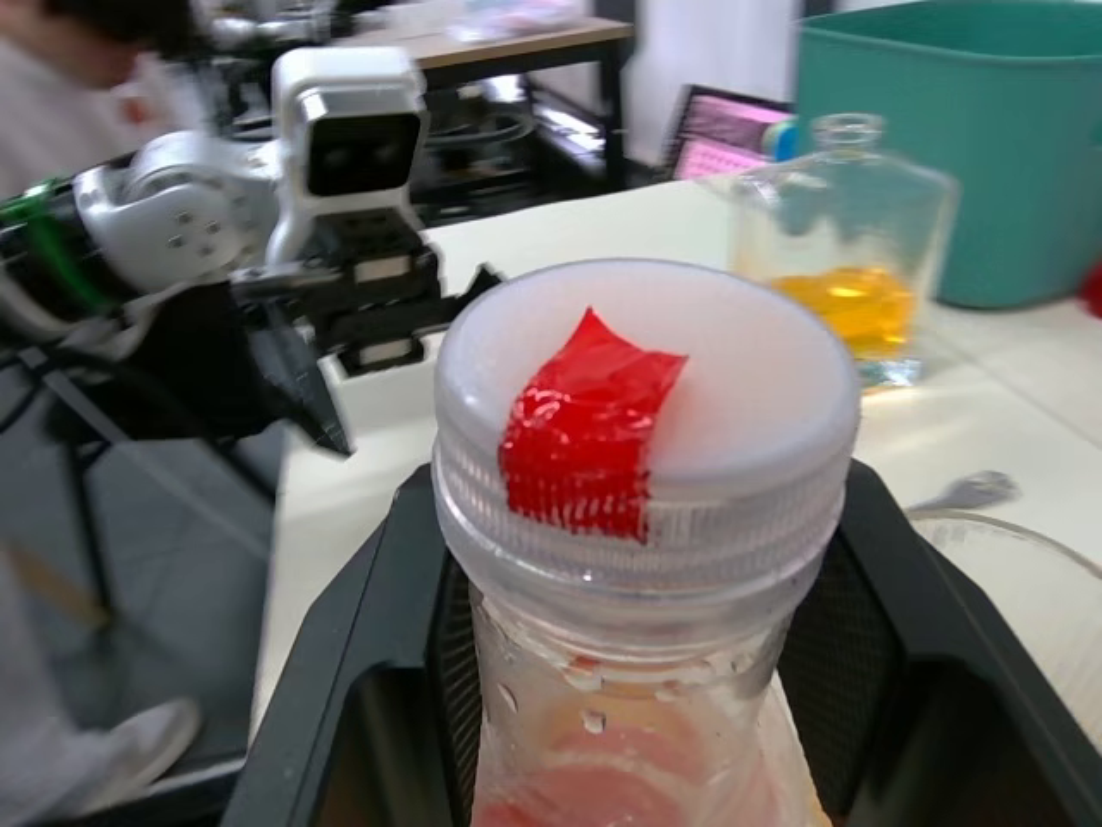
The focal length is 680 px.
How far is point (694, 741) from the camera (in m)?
0.071
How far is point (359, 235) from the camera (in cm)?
26.2
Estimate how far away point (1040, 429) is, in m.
0.344
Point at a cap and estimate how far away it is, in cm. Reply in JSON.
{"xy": [646, 414], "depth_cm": 5.6}
